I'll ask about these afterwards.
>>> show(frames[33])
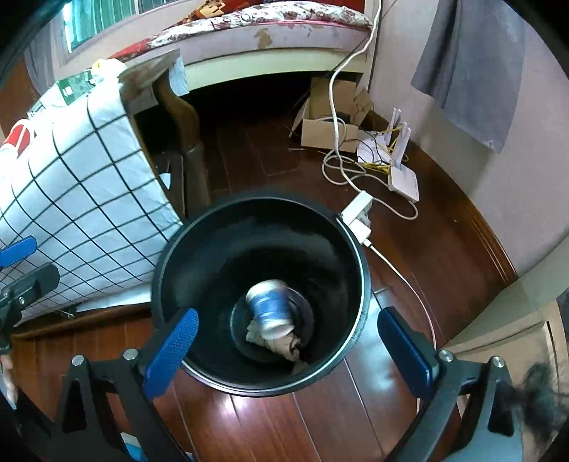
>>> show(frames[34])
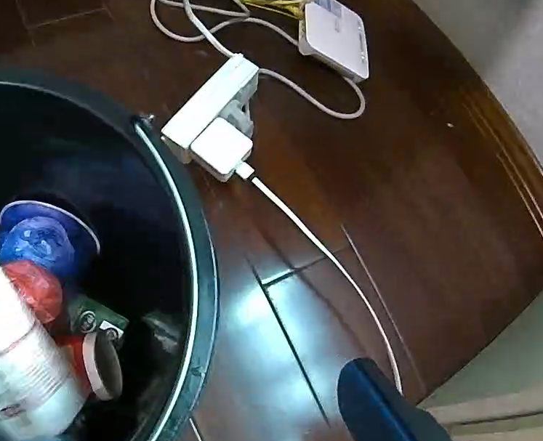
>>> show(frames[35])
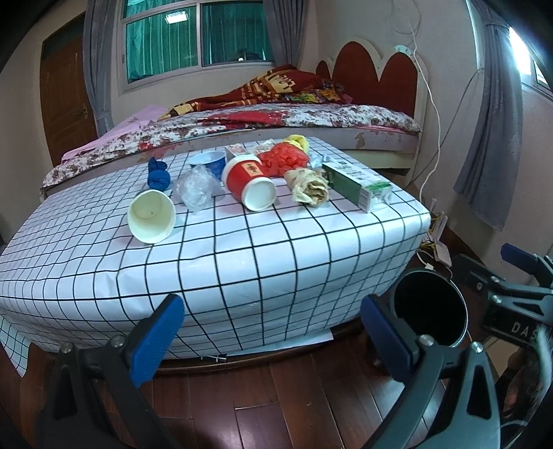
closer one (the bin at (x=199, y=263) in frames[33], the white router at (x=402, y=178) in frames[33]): bin
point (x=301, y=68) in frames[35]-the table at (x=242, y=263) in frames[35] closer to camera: table at (x=242, y=263) in frames[35]
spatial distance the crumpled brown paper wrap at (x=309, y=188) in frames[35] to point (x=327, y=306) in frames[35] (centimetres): 20.6
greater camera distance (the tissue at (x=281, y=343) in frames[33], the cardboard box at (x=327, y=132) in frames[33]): cardboard box
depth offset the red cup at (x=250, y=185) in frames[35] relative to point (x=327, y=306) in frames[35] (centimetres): -7.0
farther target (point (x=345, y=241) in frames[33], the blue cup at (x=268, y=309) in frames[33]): blue cup at (x=268, y=309) in frames[33]
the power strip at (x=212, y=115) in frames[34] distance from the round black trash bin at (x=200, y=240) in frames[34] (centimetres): 29.0
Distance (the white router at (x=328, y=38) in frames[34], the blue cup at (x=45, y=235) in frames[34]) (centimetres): 47.8
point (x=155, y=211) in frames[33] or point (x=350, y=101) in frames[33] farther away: point (x=350, y=101) in frames[33]
